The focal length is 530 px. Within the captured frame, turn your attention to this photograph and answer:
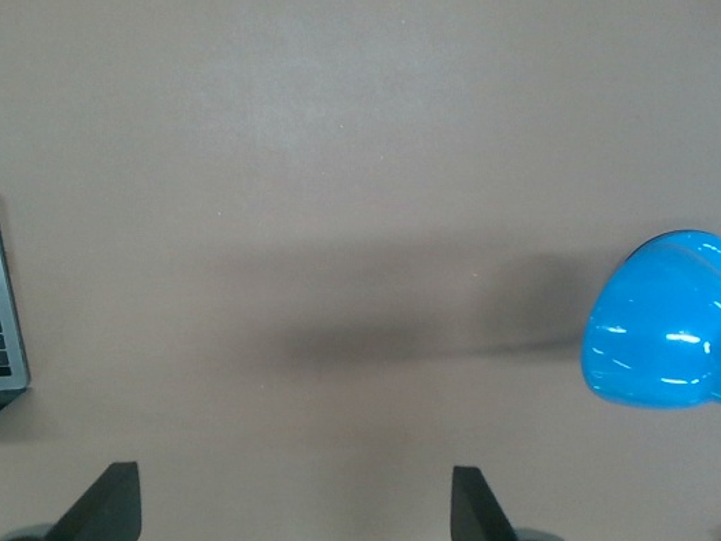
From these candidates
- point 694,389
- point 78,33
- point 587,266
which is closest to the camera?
point 694,389

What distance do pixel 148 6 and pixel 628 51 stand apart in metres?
0.453

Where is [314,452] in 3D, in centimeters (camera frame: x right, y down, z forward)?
(-5.2, 20.7, 59.2)

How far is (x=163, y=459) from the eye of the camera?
58.6 cm

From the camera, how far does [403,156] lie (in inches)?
20.78

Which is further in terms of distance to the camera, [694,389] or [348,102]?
[348,102]

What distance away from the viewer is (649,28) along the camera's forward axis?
1.683ft

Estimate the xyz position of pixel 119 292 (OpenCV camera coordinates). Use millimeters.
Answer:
(-253, 23, 544)

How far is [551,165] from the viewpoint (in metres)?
0.536

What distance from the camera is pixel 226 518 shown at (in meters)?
0.606

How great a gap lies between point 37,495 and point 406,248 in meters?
0.513

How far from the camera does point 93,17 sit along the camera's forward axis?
1.601 feet

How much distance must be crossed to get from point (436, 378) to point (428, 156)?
0.236 meters

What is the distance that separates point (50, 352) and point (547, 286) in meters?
0.536

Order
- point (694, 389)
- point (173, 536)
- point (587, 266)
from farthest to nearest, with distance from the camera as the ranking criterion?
1. point (173, 536)
2. point (587, 266)
3. point (694, 389)

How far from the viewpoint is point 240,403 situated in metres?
0.576

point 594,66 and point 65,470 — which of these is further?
point 65,470

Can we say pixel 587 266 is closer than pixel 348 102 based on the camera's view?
No

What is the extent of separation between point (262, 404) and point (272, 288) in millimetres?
133

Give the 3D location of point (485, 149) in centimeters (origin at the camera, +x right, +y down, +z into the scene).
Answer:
(12.3, -11.8, 53.0)

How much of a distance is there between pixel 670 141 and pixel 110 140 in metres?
0.552

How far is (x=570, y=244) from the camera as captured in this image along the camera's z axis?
0.554 meters

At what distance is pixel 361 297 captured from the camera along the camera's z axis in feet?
1.824
